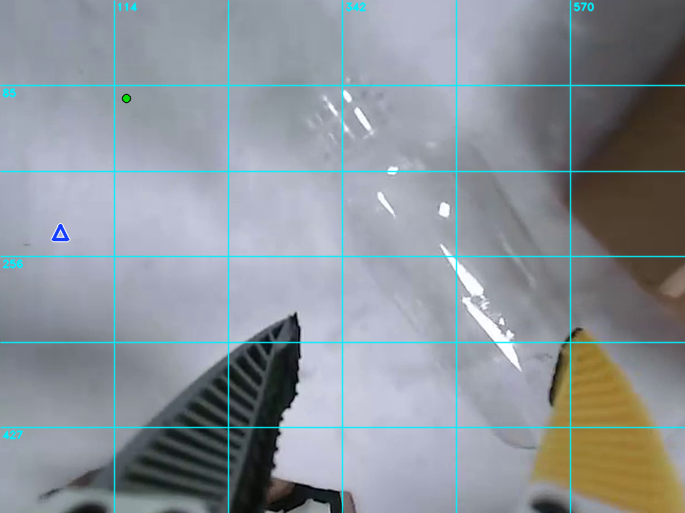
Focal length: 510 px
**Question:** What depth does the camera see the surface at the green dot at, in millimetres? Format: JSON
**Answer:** {"value_mm": 140}

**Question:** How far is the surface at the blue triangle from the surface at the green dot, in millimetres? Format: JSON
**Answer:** {"value_mm": 49}

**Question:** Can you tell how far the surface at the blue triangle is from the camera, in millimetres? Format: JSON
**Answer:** {"value_mm": 158}

